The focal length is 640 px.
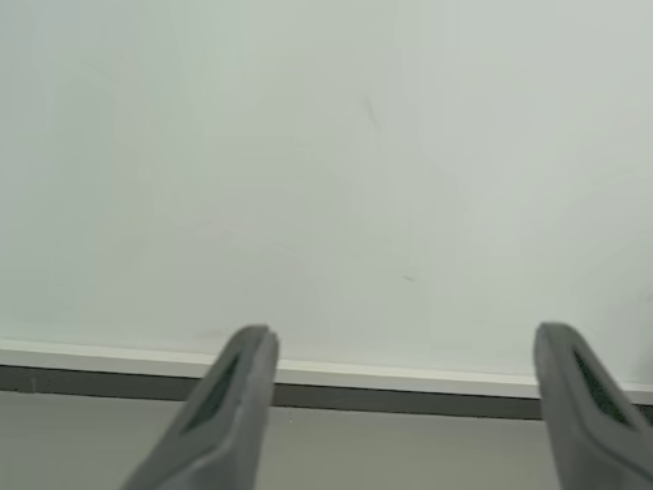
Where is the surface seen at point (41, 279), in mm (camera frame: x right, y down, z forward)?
(-284, 36, 663)

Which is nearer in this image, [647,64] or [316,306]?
[647,64]

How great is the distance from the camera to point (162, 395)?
2.438 feet

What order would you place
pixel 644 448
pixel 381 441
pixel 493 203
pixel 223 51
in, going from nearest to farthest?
pixel 644 448 < pixel 223 51 < pixel 493 203 < pixel 381 441

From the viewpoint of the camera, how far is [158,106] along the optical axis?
1.886ft

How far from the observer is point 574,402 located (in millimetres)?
83

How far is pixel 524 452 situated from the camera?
0.752m

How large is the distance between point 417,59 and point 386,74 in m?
0.030

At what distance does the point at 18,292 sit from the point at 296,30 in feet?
1.265

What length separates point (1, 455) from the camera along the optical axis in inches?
25.91

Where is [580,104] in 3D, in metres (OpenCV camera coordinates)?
(0.237, -0.131, 0.582)

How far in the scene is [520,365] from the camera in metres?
0.757

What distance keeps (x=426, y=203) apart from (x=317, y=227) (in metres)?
0.111

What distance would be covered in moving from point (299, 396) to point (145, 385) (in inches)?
6.90

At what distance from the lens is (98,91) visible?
0.566m

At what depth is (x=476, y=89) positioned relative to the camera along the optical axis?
1.878 ft

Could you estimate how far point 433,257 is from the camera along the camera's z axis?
66.7cm

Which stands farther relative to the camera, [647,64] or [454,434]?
[454,434]

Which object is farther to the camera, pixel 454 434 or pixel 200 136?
pixel 454 434

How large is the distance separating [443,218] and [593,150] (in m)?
0.160

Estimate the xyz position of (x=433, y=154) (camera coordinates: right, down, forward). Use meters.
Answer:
(0.102, -0.085, 0.605)

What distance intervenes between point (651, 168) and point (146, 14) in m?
0.487

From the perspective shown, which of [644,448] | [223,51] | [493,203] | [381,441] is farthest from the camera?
[381,441]
